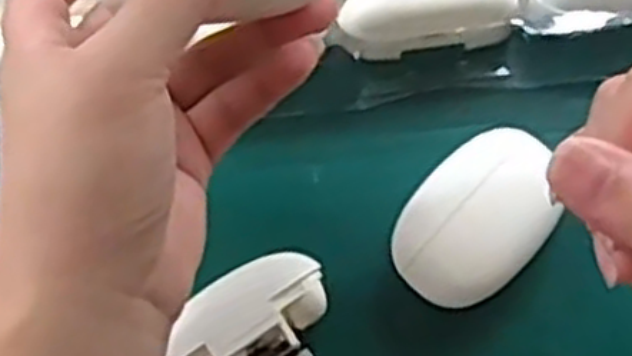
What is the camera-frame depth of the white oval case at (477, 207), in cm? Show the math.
Edge pixels: (544, 144), (412, 291)
Real span across the view ≈ 7.0 cm
Apparent span = √((544 − 412)² + (291 − 144)²) = 198 px
Focal length ≈ 1000 px
Depth = focal length × real span / apparent span = 1000 × 7.0 / 198 = 35.4 cm
